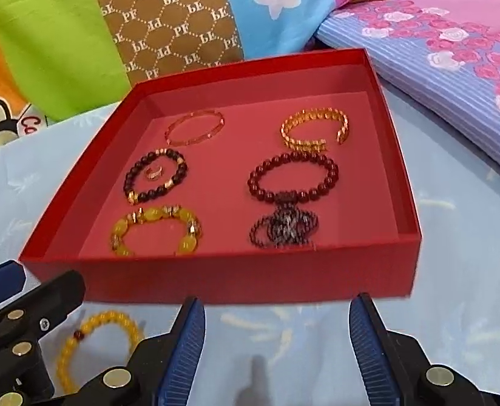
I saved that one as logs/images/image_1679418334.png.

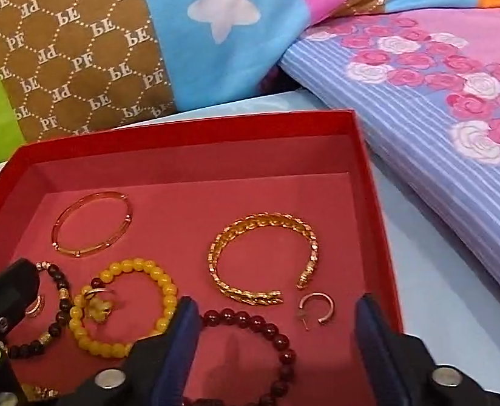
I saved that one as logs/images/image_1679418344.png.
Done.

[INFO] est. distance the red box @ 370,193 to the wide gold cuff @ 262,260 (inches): 3
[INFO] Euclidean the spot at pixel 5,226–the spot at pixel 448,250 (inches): 11
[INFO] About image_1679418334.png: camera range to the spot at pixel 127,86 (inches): 17
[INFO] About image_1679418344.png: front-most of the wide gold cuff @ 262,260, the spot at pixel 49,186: wide gold cuff @ 262,260
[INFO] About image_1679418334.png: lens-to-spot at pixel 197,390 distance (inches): 7
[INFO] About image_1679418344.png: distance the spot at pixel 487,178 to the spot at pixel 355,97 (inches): 4
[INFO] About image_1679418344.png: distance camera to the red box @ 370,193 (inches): 6
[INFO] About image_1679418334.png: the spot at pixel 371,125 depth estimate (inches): 12
